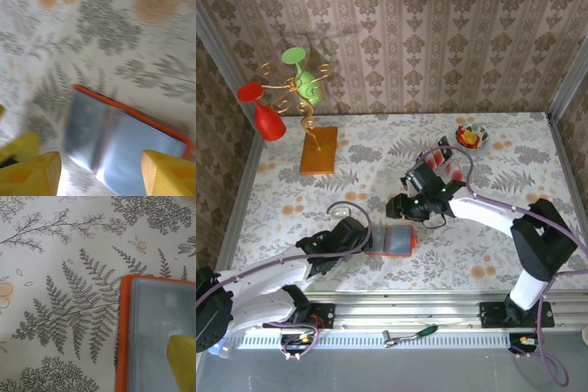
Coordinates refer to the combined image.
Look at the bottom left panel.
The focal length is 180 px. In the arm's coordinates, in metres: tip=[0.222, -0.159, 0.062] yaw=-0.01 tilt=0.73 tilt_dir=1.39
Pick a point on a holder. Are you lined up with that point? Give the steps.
Holder: pixel (165, 326)
Going straight down, the gripper lands at: (65, 340)
Gap right in the image ≈ 0.083 m
Gap up in the image ≈ 0.010 m
Image right, in the arm's axes = (cos(yaw), sin(yaw)) = (cos(-0.01), sin(-0.01)) = (1.000, -0.010)
Image up, in the arm's axes = (-sin(yaw), cos(yaw)) = (0.010, 1.000)
Move = gap right · image right + gap up · image up = 0.083 · (1.000, -0.010) + 0.010 · (0.010, 1.000) = (0.083, 0.009) m
Target = tip + move = (0.222, -0.159) + (0.083, 0.009) = (0.305, -0.150) m
Distance to move = √(0.083² + 0.009²) = 0.083 m
Lined up (within 0.02 m)? 0.083 ≥ 0.02, so no
